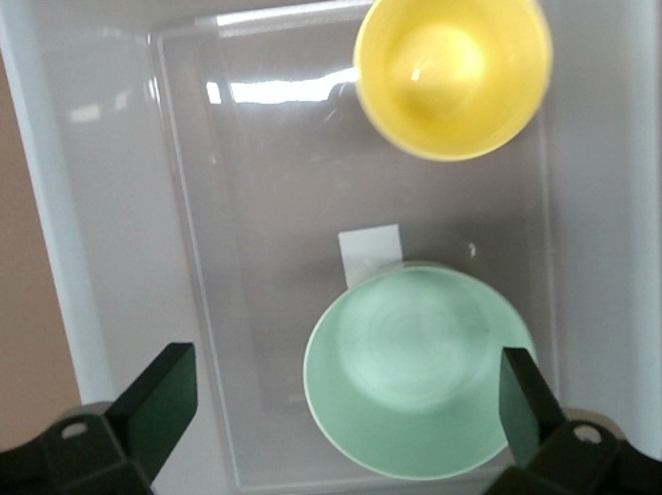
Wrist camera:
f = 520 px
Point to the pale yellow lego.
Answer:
not in this picture
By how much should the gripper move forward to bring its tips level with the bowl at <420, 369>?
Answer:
14.4 centimetres
